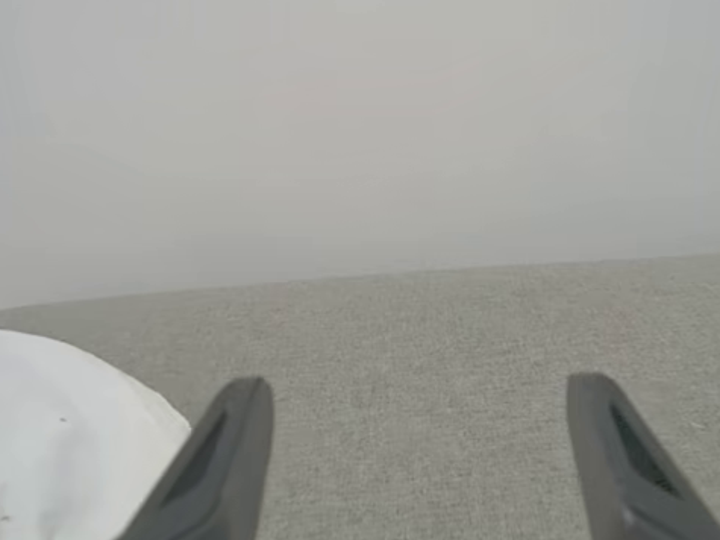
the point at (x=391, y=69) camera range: 22.0 in.
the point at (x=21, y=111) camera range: 23.1 in.
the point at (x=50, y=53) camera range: 22.3 in.
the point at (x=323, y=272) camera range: 25.2 in.
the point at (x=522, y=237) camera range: 24.3 in.
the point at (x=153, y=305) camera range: 17.9 in.
